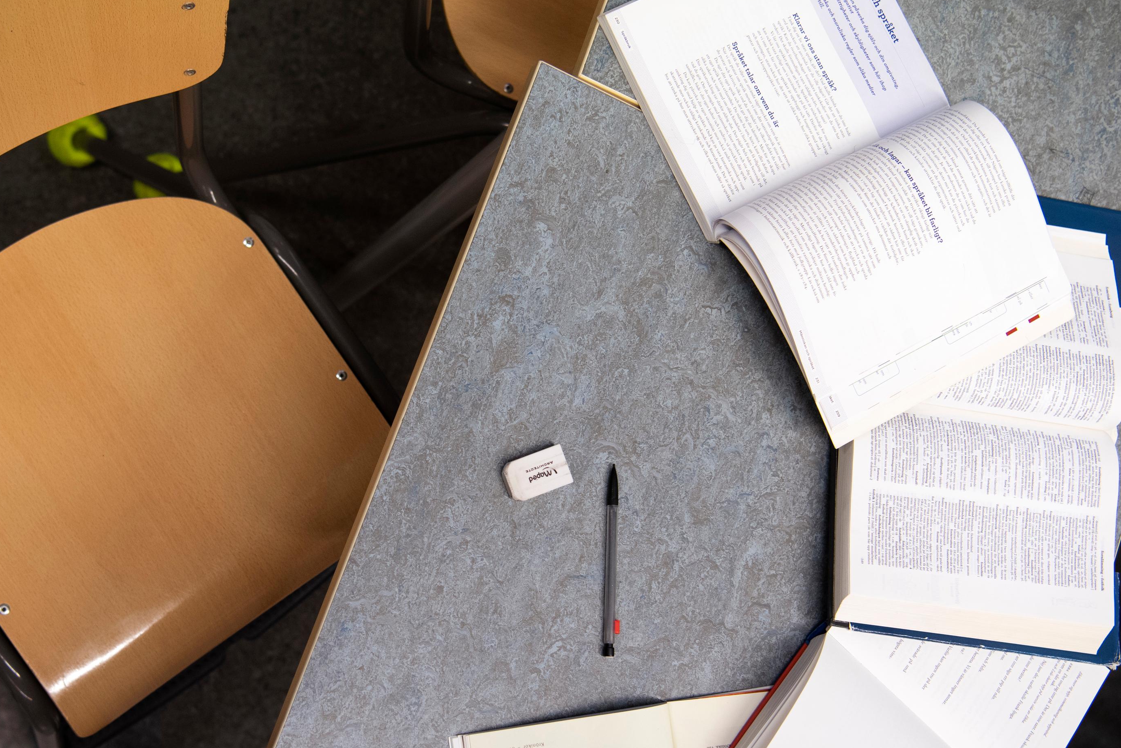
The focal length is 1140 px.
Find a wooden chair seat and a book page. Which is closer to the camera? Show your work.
Wooden chair seat: pixel (129, 443), depth ≈ 95.3 cm
Book page: pixel (907, 264), depth ≈ 78.7 cm
Compare the depths: 78.7 < 95.3
Answer: book page
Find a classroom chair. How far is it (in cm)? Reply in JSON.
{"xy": [75, 363], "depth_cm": 94.4}
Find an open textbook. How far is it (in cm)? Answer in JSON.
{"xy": [998, 488], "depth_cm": 82.6}
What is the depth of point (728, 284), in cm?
82.5
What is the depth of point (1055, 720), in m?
0.854
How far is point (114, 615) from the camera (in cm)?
94.6
